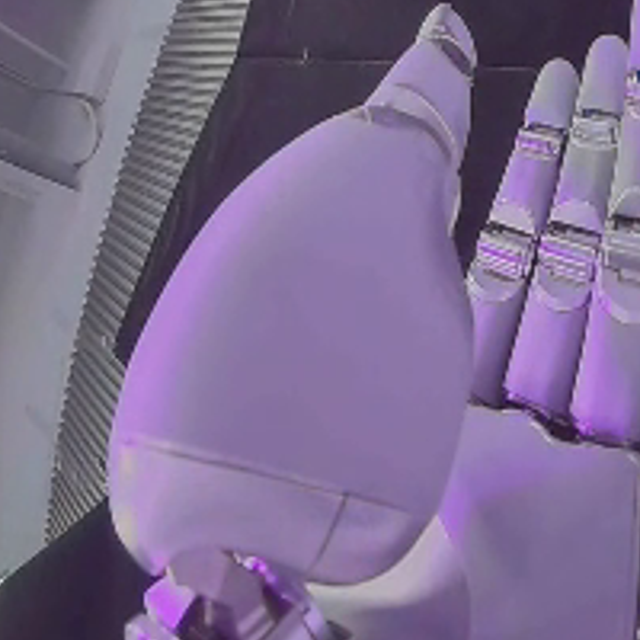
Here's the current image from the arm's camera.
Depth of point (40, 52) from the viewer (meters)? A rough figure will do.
Roughly 1.61 meters from the viewpoint.
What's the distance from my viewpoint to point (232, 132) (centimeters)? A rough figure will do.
113 centimeters, roughly.
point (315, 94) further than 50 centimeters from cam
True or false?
true
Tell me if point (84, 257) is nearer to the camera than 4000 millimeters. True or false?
true
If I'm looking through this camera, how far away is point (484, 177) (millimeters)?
Close to 678 millimeters.
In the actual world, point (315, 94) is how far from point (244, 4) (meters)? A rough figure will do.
Just about 0.49 meters.
